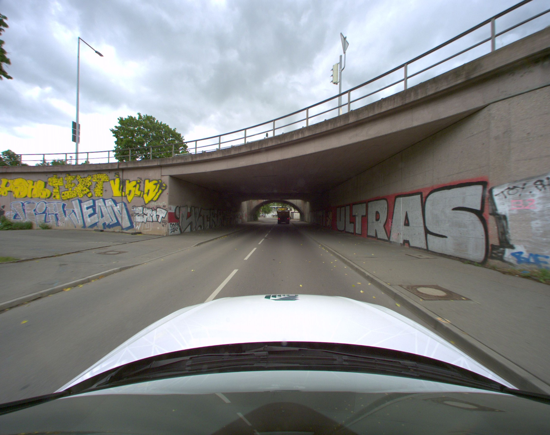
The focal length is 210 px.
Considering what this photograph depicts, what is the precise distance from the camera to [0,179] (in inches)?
683

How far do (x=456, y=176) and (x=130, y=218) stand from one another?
1972cm

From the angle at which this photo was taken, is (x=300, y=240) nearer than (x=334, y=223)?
Yes

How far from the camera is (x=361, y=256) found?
24.1 feet

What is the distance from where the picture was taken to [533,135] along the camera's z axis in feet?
16.6

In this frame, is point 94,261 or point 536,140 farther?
point 94,261

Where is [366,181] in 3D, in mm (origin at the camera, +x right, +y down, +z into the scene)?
(5861, -2280, 13728)

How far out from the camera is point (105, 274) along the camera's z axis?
568 centimetres

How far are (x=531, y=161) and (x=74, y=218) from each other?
2583 centimetres

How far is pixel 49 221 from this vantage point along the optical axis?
17.2 meters

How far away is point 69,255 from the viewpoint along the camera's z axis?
7657mm

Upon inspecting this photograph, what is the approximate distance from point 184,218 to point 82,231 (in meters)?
6.95

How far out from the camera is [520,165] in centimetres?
520

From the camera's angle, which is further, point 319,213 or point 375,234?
point 319,213

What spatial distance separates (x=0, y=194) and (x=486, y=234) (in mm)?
31543

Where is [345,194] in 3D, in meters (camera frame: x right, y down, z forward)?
(5.94, -1.96, 18.45)

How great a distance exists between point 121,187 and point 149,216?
11.6 ft

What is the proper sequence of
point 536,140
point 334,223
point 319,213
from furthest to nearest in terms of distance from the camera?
1. point 319,213
2. point 334,223
3. point 536,140

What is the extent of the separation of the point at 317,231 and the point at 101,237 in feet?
55.2

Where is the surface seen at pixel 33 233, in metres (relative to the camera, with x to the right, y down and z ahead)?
(-15.89, 1.09, 13.35)

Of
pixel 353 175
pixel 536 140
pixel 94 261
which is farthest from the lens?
pixel 353 175

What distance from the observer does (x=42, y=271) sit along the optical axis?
18.2ft

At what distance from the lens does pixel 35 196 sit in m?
17.2
